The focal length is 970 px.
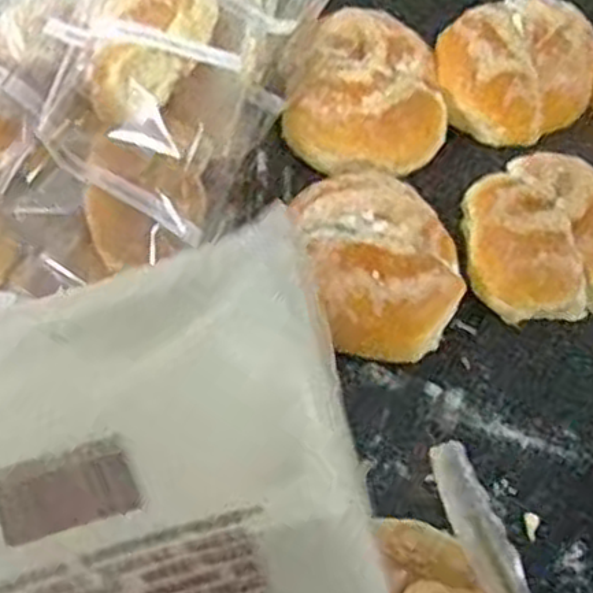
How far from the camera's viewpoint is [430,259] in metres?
0.606

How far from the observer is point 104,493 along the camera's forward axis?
0.972 feet

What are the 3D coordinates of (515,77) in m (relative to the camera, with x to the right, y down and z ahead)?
(0.154, -0.154, 0.670)

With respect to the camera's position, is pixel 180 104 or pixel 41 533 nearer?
pixel 41 533

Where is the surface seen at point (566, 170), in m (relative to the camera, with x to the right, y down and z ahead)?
(0.183, -0.085, 0.644)

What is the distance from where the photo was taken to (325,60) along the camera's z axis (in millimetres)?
675

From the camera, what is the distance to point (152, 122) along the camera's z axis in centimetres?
58.6

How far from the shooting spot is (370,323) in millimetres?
598

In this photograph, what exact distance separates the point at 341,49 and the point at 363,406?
0.255 meters

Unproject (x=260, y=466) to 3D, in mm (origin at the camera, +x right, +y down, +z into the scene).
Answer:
(-10, 51, 291)

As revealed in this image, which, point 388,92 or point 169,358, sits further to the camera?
point 388,92

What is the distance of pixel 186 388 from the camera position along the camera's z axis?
28.8cm

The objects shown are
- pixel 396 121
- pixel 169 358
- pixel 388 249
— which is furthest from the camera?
pixel 396 121

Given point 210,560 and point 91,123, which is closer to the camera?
point 210,560

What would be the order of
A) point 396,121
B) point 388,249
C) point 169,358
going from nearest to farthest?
point 169,358 < point 388,249 < point 396,121

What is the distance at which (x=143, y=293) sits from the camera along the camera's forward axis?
0.926 feet

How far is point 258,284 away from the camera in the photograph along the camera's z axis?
283mm

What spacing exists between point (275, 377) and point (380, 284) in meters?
0.317

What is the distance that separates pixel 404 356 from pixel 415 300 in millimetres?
38

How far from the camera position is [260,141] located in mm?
675

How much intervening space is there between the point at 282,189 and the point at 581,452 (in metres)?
0.263

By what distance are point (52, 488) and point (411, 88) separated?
0.442 meters

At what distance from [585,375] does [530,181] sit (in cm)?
13.5
